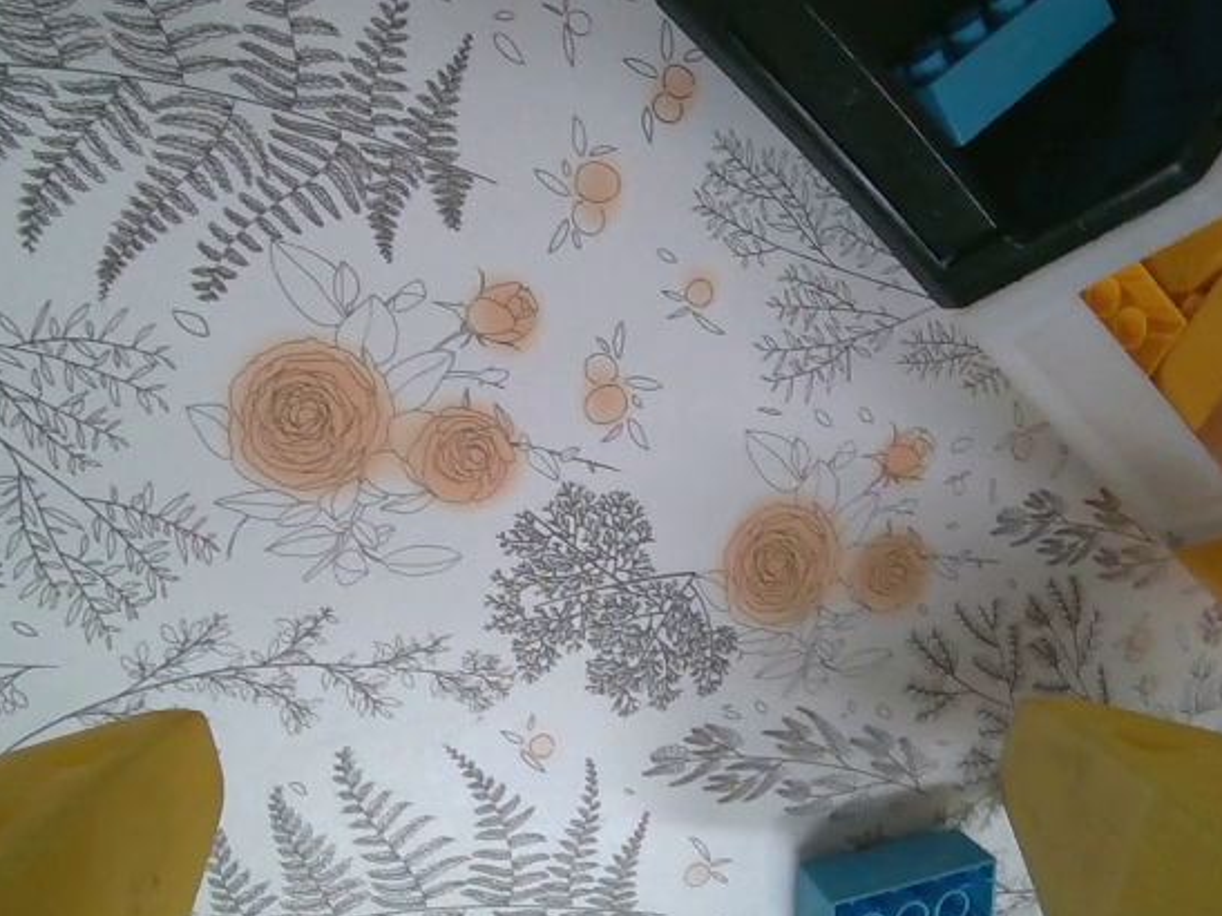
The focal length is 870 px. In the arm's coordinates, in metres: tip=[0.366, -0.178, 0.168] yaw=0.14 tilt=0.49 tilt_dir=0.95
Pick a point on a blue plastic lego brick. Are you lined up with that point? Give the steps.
Blue plastic lego brick: at (999, 50)
Spot straight below the gripper: (413, 501)
Error right in the image: about 0.155 m
Error up in the image: about 0.118 m
Image right, in the arm's axes = (cos(yaw), sin(yaw)) = (cos(0.14), sin(0.14)) = (0.990, 0.140)
Image up, in the arm's axes = (-sin(yaw), cos(yaw)) = (-0.140, 0.990)
Move = error right * image right + error up * image up = 0.155 * (0.990, 0.140) + 0.118 * (-0.140, 0.990) = (0.137, 0.139) m
Target = tip + move = (0.366, -0.178) + (0.137, 0.139) = (0.503, -0.039) m
Length of the move = sqrt(0.137^2 + 0.139^2) = 0.195 m
Lined up (within 0.02 m)? 0.195 >= 0.02, so no
